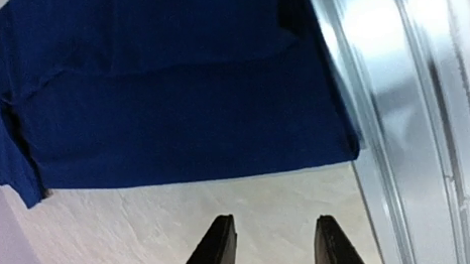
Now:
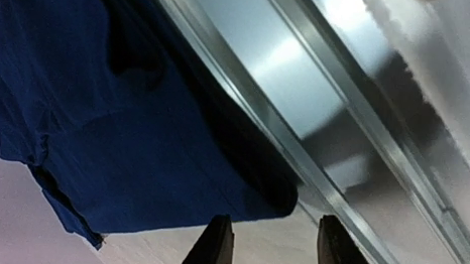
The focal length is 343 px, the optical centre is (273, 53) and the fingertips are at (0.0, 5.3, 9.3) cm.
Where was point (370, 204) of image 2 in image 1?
[403, 153]
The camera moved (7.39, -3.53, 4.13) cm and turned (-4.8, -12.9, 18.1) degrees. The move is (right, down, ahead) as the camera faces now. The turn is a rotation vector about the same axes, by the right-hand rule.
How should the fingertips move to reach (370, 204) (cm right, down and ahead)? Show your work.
In image 1: (403, 153)
Lens distortion: too large to triangulate
Depth by eye: about 9.1 cm
Right of the camera: about 2.8 cm
Down from the camera: about 4.4 cm
From the fingertips = (right, down, depth) - fingertips = (2.8, 4.4, 9.1) - (0.0, 5.3, 9.3) = (2.8, -0.9, -0.2) cm
Would closing now pinch that exact spot? maybe
